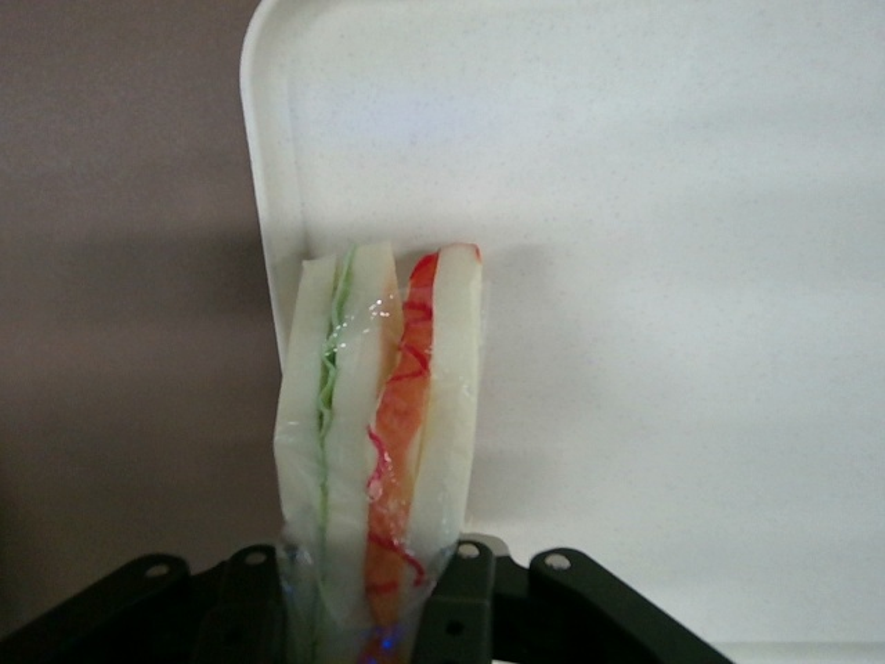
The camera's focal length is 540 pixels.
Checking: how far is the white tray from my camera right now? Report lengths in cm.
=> 17.3
